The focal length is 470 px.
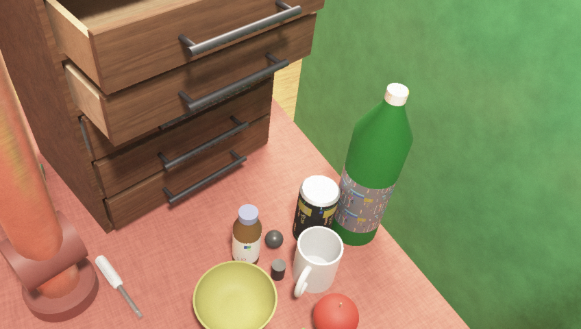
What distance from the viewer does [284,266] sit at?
0.745 metres

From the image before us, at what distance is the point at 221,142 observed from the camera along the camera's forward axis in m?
0.850

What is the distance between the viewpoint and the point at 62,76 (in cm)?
56.0

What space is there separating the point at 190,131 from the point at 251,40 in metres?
0.215

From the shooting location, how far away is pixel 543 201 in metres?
0.810

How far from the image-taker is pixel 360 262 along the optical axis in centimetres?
80.1

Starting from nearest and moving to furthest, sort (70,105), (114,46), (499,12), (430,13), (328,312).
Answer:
(114,46) < (70,105) < (328,312) < (499,12) < (430,13)

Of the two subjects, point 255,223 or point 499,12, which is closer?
point 255,223

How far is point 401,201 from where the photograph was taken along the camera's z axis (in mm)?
1163

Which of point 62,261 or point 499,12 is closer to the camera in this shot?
point 62,261

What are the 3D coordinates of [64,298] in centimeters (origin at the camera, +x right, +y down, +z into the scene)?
(-32.4, 19.2, 66.7)

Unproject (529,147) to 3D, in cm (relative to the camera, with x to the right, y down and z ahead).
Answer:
(41.1, -3.0, 80.0)

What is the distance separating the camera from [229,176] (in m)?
0.906

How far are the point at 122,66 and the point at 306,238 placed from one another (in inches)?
15.68

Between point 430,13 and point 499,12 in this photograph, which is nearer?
point 499,12

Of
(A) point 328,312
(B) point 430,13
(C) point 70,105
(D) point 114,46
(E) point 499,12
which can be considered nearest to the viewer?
(D) point 114,46

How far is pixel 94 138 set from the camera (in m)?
0.634

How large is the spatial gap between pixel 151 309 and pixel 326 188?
32.7 cm

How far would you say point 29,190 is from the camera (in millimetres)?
486

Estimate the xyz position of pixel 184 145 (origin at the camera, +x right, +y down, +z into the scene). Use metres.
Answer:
(-0.177, -0.032, 0.780)

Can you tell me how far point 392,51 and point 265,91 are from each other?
337 millimetres

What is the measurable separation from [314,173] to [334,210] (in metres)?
0.194

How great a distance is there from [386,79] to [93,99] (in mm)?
700
